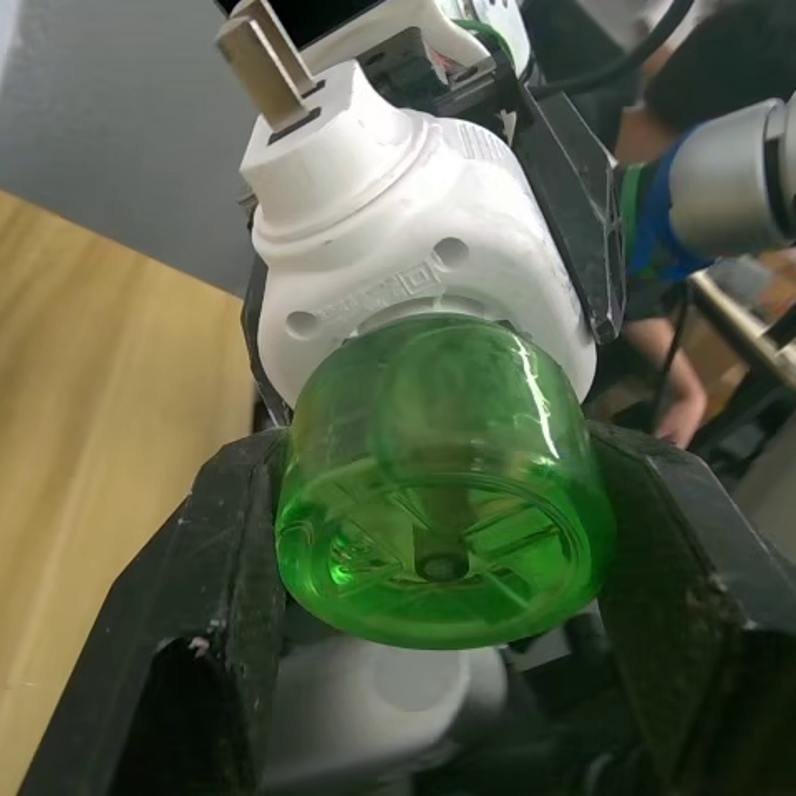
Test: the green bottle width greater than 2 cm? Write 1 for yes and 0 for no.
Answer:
1
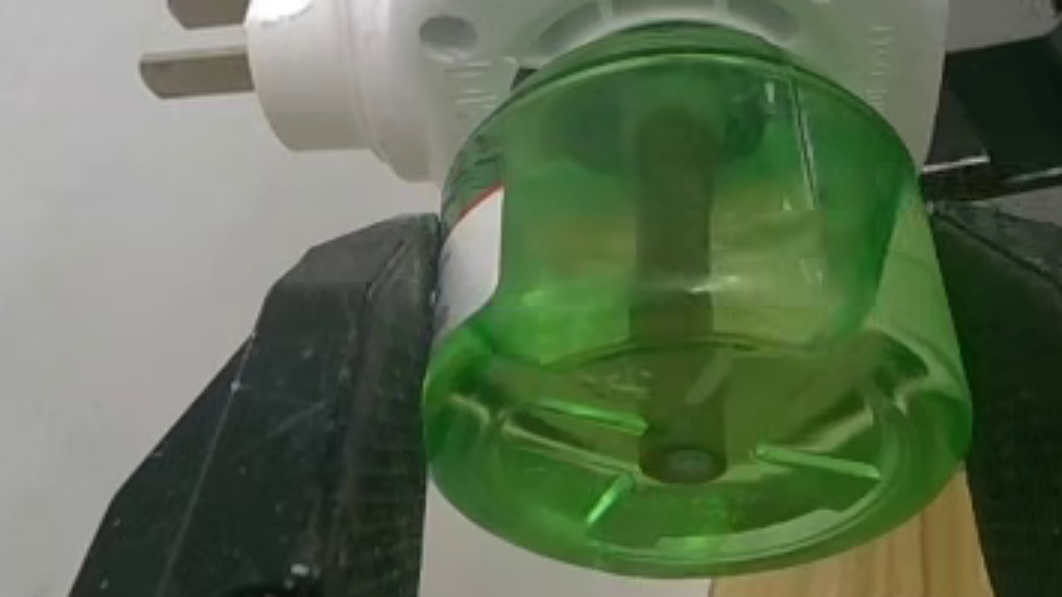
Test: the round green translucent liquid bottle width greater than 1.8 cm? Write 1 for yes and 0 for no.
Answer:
1
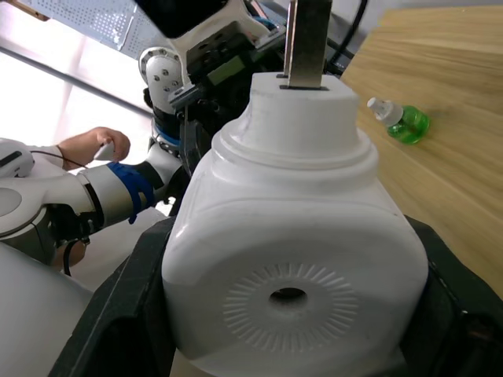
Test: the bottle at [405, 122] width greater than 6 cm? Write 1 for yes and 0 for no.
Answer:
0
